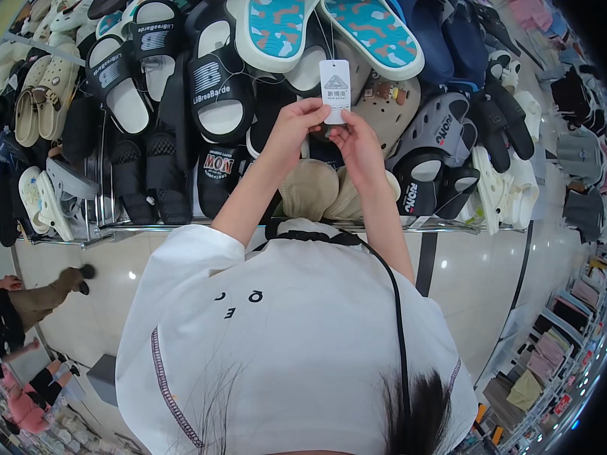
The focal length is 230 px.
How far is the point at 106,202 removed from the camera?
529 millimetres

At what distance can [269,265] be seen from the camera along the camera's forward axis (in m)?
0.260

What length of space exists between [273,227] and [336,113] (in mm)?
240

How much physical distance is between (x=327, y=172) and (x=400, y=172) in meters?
0.219

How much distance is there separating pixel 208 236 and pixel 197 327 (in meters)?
0.161

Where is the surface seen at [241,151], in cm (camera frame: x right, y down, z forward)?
(-12.6, -15.9, 45.5)

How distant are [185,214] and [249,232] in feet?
1.091

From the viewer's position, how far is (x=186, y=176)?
517mm

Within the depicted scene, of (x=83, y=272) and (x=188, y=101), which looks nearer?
(x=188, y=101)

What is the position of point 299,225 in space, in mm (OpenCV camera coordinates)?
(-7, -3, 438)

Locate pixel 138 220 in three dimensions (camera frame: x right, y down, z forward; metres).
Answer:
(-0.467, -0.021, 0.544)

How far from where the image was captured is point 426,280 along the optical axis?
1.472m

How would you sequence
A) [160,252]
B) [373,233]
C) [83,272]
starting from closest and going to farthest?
1. [160,252]
2. [373,233]
3. [83,272]

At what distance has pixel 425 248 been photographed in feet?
4.778

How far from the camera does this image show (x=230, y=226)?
0.314 metres

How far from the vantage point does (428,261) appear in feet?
4.771

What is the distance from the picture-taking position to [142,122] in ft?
1.343

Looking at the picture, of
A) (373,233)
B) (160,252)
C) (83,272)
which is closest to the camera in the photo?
(160,252)

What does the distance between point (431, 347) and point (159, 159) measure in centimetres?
62.1

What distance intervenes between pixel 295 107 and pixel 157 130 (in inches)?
15.88

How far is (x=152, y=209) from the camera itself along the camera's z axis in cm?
53.9

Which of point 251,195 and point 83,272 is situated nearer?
point 251,195

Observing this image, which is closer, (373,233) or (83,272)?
(373,233)
